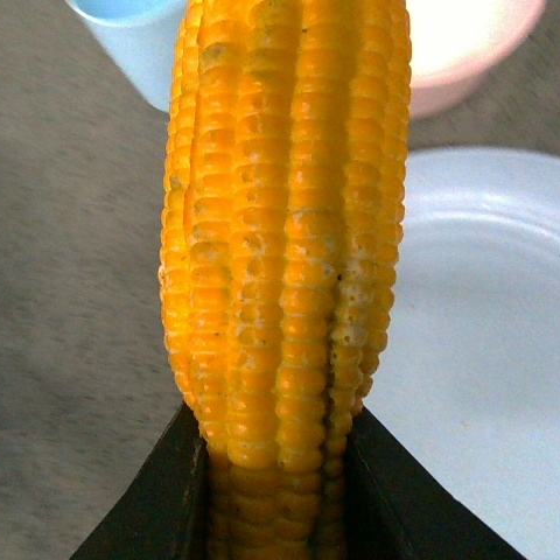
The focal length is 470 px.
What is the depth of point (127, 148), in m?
0.28
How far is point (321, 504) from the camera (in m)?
0.08
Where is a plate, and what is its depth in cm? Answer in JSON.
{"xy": [488, 385], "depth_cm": 20.0}
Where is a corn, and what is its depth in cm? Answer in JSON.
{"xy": [282, 212], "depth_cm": 7.4}
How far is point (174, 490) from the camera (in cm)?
6.6
